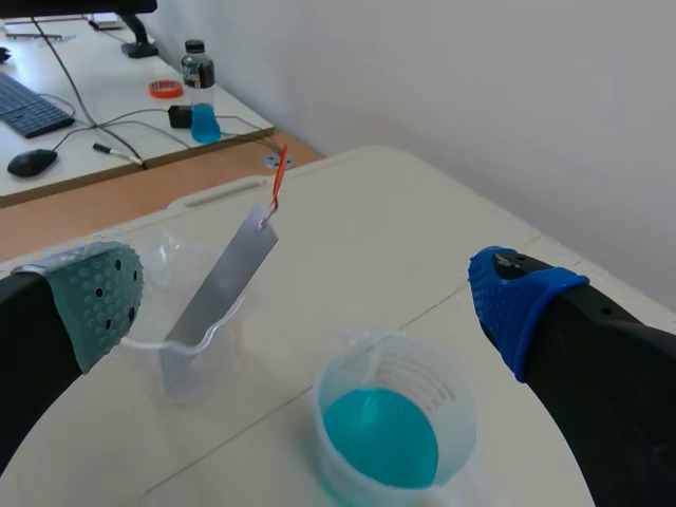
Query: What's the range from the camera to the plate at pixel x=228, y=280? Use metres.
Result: The camera is 0.268 m from the plate at pixel x=228, y=280.
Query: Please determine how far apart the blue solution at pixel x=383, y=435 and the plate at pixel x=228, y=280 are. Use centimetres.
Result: Straight line: 14.9 cm.
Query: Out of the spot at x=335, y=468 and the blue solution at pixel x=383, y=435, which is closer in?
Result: The spot at x=335, y=468.
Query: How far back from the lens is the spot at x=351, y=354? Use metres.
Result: Close to 0.258 m.
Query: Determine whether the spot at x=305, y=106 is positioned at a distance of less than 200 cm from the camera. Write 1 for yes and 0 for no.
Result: 1
